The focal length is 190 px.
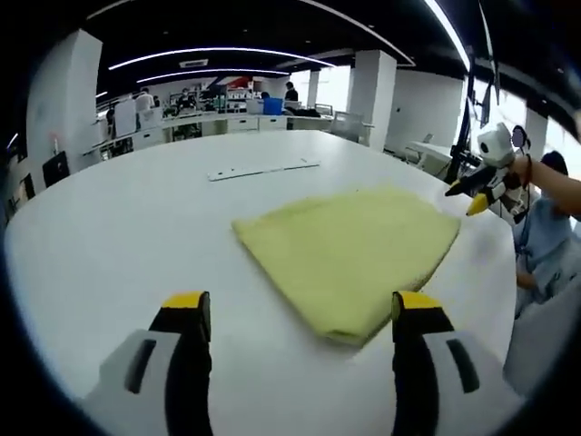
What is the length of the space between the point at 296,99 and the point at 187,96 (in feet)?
10.386

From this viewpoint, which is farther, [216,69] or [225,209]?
[216,69]

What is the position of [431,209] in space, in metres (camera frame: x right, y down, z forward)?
(0.290, -0.011, 0.350)

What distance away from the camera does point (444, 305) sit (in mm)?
156

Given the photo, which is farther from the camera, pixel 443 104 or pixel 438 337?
pixel 443 104

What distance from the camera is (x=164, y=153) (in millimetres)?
573

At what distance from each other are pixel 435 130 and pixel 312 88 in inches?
164.37

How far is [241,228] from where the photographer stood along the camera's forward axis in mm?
244

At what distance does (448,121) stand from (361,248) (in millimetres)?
5064

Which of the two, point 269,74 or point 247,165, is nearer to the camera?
point 247,165

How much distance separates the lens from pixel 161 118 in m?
1.568

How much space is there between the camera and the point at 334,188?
1.284 ft

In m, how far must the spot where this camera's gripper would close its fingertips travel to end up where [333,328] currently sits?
0.055

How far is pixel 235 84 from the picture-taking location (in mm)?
5285

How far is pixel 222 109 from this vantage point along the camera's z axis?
4590 millimetres

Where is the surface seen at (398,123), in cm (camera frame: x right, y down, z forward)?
(264.7, -245.1, 425.4)

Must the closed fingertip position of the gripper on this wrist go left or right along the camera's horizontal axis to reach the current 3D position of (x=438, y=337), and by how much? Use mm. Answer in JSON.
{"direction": "right", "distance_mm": 64}

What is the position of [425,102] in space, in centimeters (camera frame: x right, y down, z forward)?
(316.8, -282.4, 344.7)

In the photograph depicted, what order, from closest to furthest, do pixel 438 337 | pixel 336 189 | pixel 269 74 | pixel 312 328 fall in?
pixel 438 337
pixel 312 328
pixel 336 189
pixel 269 74

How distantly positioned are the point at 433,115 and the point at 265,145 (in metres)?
4.888

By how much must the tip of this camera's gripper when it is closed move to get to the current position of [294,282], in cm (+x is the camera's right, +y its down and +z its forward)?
(-0.2, 1.5, 5.6)

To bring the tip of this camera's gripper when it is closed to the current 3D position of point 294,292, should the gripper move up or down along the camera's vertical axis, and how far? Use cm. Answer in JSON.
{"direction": "down", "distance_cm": 2.3}

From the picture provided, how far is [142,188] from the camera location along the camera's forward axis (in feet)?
1.094

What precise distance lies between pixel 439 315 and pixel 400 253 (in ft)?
0.567

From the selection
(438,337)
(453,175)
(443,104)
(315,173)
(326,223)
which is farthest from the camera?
(443,104)

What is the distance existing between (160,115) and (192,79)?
4819mm

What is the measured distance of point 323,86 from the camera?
525.2 centimetres
